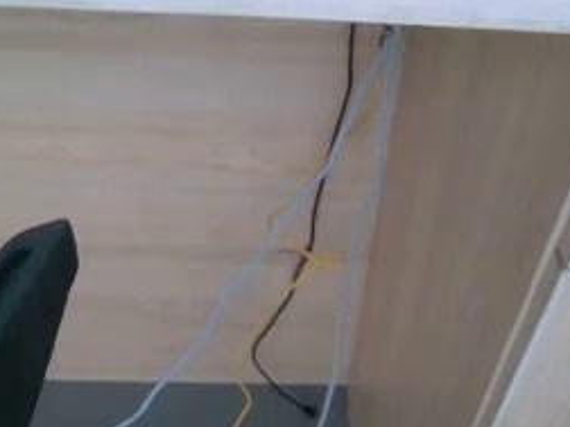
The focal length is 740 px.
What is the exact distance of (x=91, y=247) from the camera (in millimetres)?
1026

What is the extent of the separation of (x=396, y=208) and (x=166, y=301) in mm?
430

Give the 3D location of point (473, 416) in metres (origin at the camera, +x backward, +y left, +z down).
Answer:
(-0.505, -0.132, 0.142)

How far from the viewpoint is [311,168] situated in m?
0.916

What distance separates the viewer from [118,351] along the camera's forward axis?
1.175m

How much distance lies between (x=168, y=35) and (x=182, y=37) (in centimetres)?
1.5

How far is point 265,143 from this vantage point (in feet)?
2.935

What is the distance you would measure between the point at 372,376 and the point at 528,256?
553 mm

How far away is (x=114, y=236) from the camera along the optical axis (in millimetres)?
1004

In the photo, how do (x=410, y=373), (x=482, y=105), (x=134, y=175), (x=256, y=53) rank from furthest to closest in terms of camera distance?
1. (x=134, y=175)
2. (x=256, y=53)
3. (x=410, y=373)
4. (x=482, y=105)

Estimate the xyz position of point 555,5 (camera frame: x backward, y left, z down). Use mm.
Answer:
(-304, -110, -84)

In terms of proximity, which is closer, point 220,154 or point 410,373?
point 410,373

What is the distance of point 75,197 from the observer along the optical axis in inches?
37.73

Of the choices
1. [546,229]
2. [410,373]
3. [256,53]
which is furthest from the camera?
[256,53]

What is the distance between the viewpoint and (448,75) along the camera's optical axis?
1.980 ft

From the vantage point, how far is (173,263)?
1035 millimetres

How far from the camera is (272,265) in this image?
1.033 meters

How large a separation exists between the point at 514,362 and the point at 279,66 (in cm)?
47.7

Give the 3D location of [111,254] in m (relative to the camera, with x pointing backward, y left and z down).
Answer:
(-1.027, 0.236, 0.058)

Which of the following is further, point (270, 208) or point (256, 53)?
point (270, 208)

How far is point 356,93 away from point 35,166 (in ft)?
1.317

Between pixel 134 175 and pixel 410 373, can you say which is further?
pixel 134 175

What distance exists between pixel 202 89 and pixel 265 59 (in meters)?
0.081
